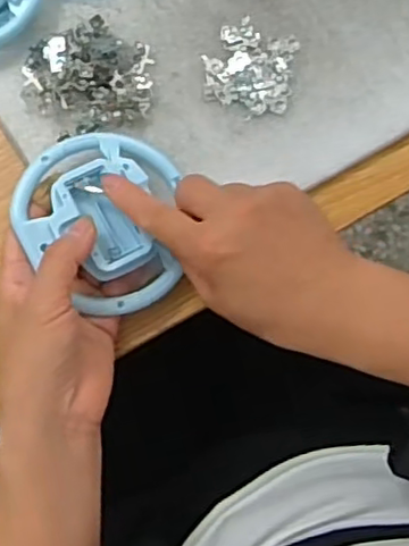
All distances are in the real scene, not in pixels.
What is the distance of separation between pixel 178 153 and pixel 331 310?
0.455 ft

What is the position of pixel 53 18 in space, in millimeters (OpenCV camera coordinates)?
(-97, -164, 439)

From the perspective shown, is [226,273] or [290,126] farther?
[290,126]

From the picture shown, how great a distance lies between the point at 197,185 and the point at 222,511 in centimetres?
19.4

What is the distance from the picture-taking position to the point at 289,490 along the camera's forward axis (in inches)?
16.85

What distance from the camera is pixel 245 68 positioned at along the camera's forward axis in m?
0.430

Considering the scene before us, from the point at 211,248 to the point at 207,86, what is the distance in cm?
13.4

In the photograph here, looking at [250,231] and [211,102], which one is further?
[211,102]

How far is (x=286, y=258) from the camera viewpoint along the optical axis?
1.139 feet

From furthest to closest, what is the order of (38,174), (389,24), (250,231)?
(389,24)
(38,174)
(250,231)

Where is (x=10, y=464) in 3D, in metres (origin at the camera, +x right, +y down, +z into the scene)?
(-0.092, 0.090, 0.347)

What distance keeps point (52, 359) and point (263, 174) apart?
0.167 metres

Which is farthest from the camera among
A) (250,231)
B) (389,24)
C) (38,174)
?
(389,24)

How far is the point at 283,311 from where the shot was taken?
0.351 m

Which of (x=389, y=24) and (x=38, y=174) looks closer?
(x=38, y=174)

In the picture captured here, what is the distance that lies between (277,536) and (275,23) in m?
0.302

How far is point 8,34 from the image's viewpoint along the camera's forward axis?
42.1 cm

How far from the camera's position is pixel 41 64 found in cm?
42.8

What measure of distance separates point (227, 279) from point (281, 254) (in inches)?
1.12

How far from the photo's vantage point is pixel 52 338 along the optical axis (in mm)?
345

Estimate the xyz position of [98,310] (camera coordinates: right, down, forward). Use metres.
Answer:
(-0.058, 0.020, 0.389)

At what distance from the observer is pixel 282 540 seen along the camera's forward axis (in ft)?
1.359

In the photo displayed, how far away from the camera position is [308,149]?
42.6 centimetres
